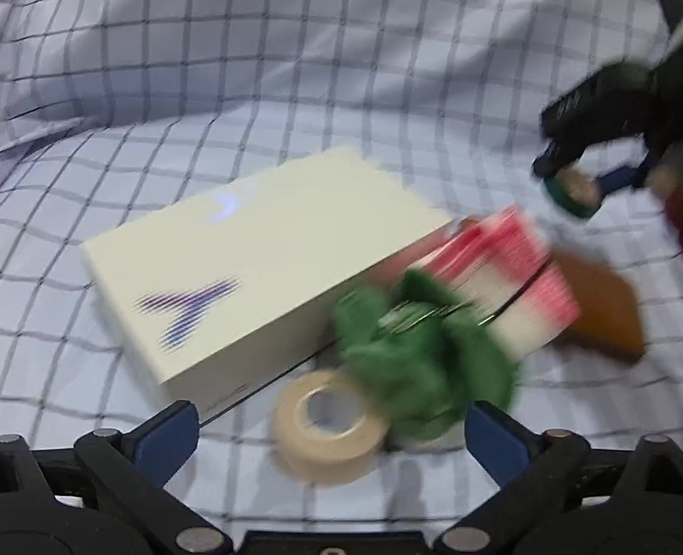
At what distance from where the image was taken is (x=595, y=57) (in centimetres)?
35.2

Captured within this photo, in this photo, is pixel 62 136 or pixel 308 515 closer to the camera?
pixel 308 515

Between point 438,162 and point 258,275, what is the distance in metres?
0.267

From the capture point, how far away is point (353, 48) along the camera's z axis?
0.382 metres

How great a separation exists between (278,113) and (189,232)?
23.9 centimetres

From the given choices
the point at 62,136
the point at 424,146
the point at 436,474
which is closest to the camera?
the point at 436,474

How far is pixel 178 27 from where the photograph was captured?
0.319 meters

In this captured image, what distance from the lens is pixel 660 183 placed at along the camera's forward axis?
195 millimetres

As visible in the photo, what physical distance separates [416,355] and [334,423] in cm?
5.2

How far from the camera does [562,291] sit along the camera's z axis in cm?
22.9

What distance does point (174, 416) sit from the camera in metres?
0.117

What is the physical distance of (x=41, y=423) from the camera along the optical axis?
18.1 cm

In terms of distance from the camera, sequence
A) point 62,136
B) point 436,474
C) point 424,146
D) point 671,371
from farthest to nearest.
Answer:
point 424,146 → point 62,136 → point 671,371 → point 436,474

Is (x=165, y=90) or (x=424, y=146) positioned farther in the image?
(x=424, y=146)

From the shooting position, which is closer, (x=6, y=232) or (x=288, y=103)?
(x=6, y=232)

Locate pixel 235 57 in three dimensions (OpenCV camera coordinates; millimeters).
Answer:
(-94, -198, 363)

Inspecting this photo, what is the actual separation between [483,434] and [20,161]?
38.6 cm

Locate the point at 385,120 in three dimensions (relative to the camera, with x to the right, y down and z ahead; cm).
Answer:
(4.2, -15.2, 41.8)

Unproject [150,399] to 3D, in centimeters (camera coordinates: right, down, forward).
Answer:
(-9.5, 6.0, 20.4)

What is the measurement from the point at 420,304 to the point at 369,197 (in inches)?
3.71

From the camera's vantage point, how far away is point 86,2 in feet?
0.944

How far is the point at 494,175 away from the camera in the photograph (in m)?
0.421

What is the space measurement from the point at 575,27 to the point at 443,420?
379 mm
